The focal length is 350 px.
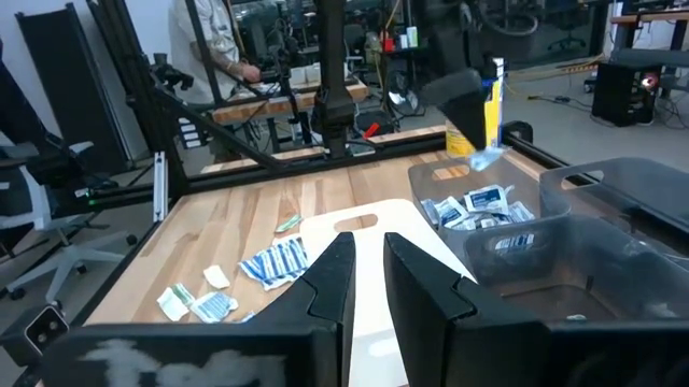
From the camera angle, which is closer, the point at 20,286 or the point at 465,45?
the point at 465,45

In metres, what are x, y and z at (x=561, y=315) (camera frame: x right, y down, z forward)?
(0.211, 0.120, 0.336)

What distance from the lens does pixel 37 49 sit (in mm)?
3444

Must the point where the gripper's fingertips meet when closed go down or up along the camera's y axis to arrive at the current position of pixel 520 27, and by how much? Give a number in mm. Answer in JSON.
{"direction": "up", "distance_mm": 191}

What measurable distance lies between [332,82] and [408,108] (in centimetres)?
354.3

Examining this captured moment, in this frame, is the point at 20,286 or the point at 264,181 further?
the point at 20,286

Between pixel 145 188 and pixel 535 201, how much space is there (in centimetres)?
78.0

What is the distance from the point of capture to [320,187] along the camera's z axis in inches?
27.87

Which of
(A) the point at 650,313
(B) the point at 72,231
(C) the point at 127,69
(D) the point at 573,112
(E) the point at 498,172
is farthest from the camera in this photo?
(D) the point at 573,112

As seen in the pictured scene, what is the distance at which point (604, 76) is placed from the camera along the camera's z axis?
10.727 ft

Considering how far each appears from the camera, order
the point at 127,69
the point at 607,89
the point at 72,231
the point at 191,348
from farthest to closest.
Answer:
the point at 607,89
the point at 72,231
the point at 127,69
the point at 191,348

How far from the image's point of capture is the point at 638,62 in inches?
119.40

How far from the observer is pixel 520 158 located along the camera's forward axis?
27.01 inches

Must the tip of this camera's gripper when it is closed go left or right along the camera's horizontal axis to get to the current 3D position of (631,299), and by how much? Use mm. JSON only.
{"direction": "right", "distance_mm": 251}

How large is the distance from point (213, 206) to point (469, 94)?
545 millimetres

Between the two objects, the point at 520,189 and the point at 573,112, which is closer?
the point at 520,189

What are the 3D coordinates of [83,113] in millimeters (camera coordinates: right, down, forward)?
(-2722, -824, 3635)

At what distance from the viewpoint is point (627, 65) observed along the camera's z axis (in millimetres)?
3051

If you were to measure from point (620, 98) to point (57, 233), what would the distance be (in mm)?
4842

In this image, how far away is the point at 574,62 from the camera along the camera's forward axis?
195.13 inches

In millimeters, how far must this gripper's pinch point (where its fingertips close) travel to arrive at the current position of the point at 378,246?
347

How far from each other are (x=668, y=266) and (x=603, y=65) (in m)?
3.908

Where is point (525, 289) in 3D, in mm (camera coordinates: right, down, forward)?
(195, 104, 371)

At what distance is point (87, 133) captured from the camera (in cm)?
370.2

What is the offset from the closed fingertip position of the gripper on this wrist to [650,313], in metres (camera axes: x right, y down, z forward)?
(0.255, 0.086, 0.190)

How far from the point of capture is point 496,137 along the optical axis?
2.263 ft

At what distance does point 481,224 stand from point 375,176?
11.88 inches
